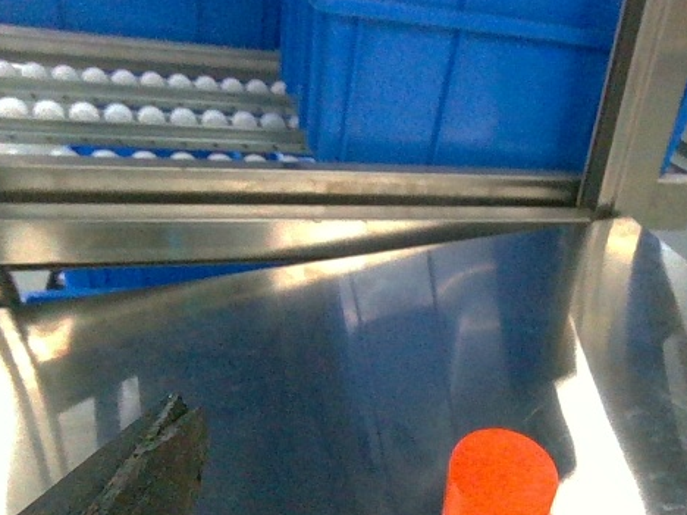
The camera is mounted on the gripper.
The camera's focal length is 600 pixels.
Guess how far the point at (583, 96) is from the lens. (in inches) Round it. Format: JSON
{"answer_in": 25}
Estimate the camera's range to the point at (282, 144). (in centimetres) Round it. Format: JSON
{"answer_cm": 68}
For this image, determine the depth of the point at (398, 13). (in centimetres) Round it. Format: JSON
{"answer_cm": 56}
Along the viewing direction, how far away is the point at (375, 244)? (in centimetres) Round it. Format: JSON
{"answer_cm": 61}
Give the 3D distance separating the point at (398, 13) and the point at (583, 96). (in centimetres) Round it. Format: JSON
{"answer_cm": 24}
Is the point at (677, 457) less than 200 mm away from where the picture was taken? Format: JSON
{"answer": false}
